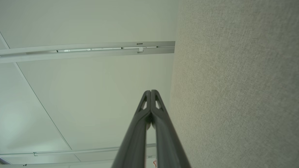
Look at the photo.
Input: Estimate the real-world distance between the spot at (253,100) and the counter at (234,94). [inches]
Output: 1 in.
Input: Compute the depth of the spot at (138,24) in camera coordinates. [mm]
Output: 593 mm.
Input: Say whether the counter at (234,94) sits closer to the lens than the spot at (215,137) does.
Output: Yes.
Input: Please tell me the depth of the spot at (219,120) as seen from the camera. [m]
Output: 0.20 m.
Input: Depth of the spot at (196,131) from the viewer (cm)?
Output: 29 cm.
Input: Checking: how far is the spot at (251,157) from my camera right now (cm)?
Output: 15 cm.
